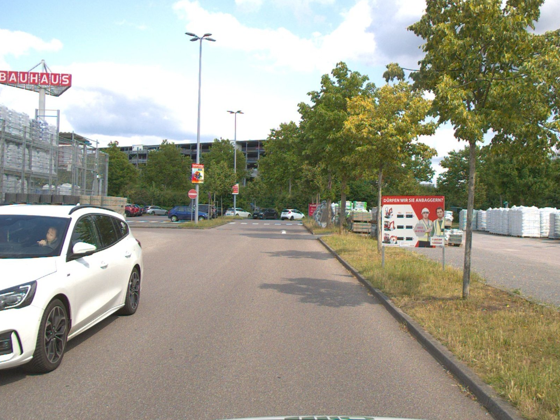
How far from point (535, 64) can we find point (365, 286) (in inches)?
207

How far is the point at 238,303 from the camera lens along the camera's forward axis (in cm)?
895

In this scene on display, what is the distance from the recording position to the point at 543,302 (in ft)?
25.5

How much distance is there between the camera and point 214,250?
788 inches

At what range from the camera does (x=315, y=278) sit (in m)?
12.3

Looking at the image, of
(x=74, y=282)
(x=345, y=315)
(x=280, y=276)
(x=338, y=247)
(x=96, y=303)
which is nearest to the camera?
(x=74, y=282)

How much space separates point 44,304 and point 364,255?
40.5 ft

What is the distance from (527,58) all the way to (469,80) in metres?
0.87

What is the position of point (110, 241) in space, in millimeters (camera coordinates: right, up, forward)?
(-2131, -380, 7193)

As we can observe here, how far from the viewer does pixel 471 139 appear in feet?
24.0

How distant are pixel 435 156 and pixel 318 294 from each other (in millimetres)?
7560

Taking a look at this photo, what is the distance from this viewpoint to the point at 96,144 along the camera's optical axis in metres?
30.5

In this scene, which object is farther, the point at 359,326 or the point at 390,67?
the point at 390,67

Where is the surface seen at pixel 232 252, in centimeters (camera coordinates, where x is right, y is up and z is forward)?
(-162, -138, 1947)

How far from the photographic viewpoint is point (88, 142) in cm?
3177

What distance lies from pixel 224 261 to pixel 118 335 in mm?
9189

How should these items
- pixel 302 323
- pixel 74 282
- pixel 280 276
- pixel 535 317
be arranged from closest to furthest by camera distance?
pixel 74 282, pixel 535 317, pixel 302 323, pixel 280 276

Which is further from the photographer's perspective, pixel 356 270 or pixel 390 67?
pixel 356 270

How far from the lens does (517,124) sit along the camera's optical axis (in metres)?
7.29

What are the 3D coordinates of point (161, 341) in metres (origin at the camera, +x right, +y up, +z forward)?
(-1.36, -1.43, 6.52)

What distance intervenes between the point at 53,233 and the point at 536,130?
674cm

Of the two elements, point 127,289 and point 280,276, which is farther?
point 280,276

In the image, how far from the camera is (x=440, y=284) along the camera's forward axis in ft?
32.6
